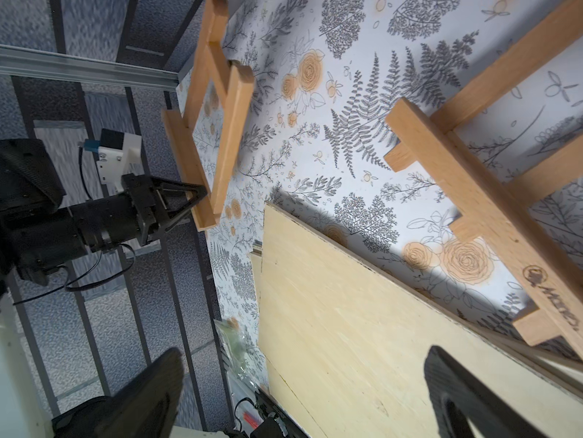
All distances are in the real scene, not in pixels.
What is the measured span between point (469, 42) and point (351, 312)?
0.867ft

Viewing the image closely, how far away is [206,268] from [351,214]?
22.95 inches

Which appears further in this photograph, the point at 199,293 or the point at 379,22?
the point at 199,293

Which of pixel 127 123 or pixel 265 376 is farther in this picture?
pixel 127 123

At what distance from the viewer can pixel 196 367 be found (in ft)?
2.427

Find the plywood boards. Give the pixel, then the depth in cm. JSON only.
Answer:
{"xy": [365, 341], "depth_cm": 28.9}

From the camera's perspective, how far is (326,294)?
32.3 centimetres

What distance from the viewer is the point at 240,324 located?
614 mm

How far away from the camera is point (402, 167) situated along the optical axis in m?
0.220

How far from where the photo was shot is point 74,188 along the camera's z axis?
22.04 inches

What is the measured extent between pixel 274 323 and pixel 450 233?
33.5cm

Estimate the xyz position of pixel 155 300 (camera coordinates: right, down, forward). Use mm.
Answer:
(-360, 203, 666)

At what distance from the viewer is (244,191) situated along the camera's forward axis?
473 mm

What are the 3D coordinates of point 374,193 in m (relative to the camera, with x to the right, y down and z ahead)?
(0.091, -0.025, 0.261)

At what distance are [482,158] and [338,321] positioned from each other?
0.231 meters

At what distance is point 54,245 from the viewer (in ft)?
0.907

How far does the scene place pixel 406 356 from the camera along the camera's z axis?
0.819ft

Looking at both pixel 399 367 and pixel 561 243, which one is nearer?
pixel 561 243
